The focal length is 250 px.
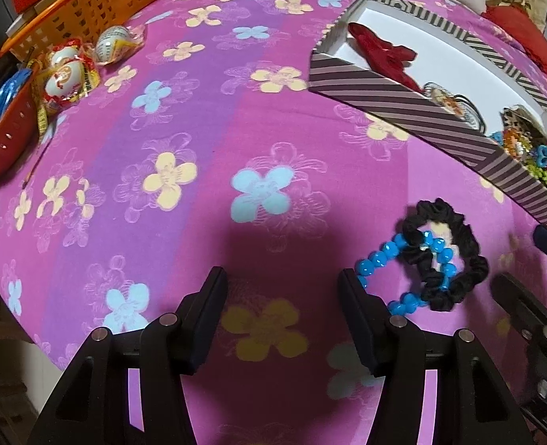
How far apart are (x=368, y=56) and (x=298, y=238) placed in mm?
127

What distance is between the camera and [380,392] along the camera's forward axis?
10.5cm

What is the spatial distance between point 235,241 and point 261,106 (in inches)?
3.90

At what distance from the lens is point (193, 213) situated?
0.458 feet

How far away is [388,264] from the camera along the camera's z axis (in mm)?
127

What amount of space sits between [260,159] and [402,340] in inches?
4.92

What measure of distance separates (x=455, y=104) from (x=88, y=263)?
310 millimetres

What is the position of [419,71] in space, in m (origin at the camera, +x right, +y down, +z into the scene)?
(0.144, -0.149, 0.176)

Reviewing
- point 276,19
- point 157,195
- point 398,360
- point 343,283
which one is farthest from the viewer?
point 276,19

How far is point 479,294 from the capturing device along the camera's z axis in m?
0.117

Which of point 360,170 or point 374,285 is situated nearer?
point 374,285

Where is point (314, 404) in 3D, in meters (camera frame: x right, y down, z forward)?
(0.021, 0.099, 0.105)

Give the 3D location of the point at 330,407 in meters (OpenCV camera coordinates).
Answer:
(0.030, 0.102, 0.104)

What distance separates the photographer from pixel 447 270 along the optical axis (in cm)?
11.7

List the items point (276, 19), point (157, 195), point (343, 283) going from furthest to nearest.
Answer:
point (276, 19)
point (157, 195)
point (343, 283)

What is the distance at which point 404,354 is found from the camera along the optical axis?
2.36 inches

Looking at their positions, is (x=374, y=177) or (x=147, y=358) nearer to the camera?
(x=147, y=358)

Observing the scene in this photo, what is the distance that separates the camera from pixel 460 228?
12.5 cm

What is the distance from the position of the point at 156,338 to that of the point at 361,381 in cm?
10.7

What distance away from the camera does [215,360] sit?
11.5 centimetres

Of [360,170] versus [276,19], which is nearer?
[360,170]

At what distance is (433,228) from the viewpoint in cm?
13.3

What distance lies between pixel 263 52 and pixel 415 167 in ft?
0.539
